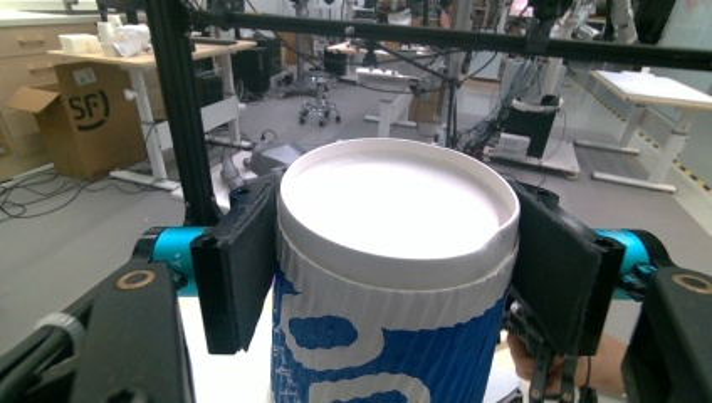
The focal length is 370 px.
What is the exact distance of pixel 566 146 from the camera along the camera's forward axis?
2962mm

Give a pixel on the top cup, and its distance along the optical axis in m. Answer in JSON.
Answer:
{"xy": [395, 277], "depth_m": 0.073}

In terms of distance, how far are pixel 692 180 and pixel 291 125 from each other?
10.229ft

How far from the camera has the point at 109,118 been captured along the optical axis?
6.960ft

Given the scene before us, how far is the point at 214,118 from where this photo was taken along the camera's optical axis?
233.8cm

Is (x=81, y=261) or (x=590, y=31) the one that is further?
(x=590, y=31)

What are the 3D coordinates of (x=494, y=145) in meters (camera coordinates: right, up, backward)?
(1.033, 0.417, -2.720)

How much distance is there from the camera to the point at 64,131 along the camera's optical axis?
2004mm

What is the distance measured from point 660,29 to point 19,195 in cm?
597.8

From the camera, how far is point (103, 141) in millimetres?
2129

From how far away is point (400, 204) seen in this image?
9.3cm

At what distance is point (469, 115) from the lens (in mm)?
3564

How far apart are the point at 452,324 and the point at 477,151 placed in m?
2.85

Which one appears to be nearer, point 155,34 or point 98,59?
point 155,34

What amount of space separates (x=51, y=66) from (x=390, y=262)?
116.43 inches

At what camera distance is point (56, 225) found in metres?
1.75

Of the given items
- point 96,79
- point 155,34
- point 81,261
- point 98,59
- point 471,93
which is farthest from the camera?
point 471,93

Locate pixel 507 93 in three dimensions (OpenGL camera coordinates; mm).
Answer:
(1162, 826, -2782)
